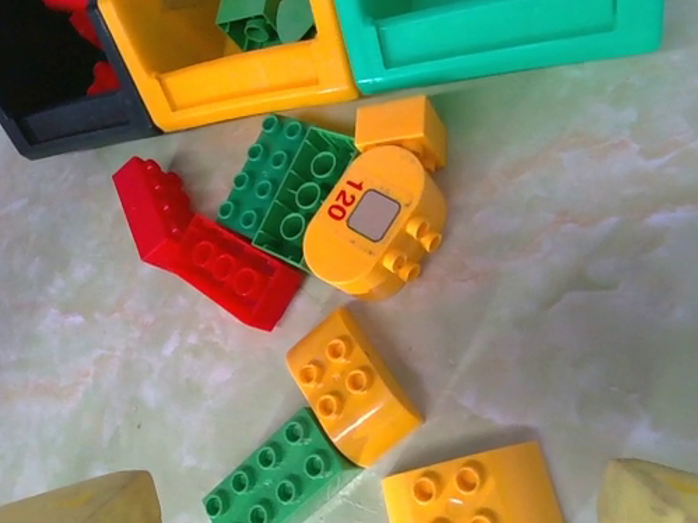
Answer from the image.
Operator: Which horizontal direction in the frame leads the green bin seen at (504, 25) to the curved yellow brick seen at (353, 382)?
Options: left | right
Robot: left
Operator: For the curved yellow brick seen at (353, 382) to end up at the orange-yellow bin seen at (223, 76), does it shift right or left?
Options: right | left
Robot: left
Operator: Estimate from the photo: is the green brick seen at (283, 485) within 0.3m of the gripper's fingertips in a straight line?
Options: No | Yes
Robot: Yes
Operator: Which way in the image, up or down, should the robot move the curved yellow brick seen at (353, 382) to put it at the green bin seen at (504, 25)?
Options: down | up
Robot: up
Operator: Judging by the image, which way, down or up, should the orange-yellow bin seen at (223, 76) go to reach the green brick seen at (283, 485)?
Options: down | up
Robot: down
